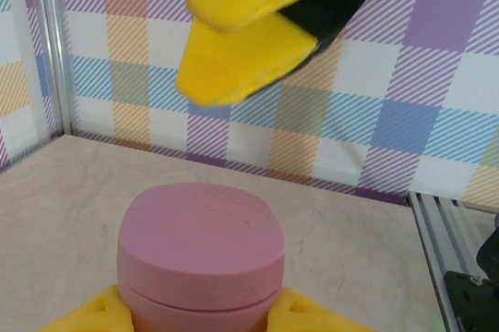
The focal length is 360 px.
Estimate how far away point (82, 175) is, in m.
0.660
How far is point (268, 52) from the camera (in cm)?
14.9
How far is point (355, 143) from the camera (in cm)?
66.1
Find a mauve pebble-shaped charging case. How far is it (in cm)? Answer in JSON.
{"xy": [200, 245], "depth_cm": 7.5}
